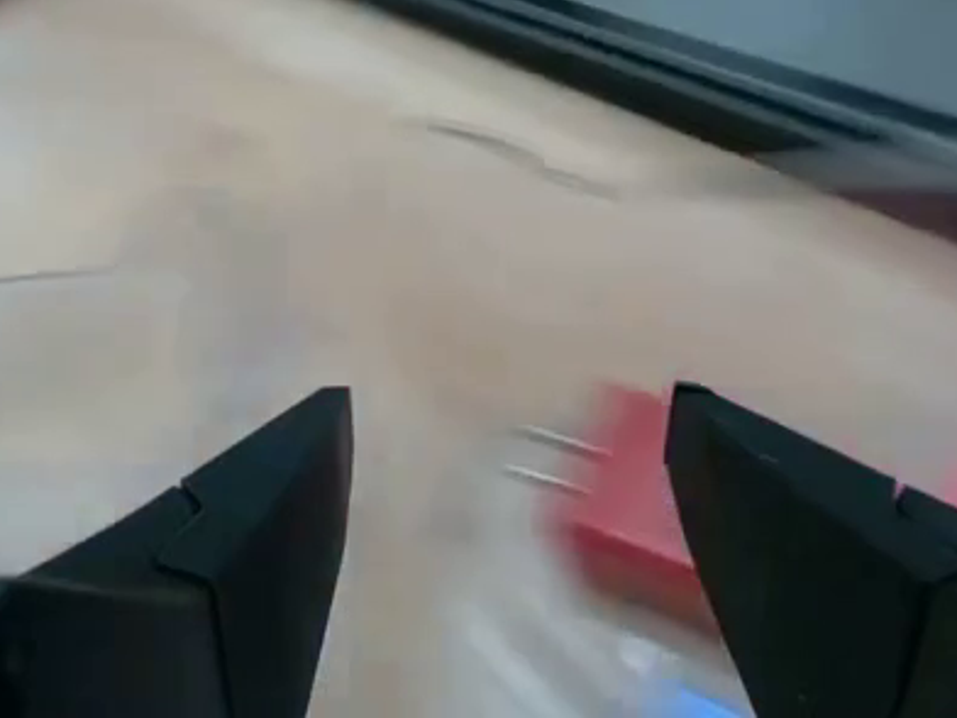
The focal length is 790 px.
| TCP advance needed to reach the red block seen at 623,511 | 60mm |
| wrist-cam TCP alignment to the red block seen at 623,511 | Right by 35mm, down by 60mm |
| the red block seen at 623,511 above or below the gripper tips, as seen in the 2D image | Below |
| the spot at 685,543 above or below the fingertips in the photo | Below |
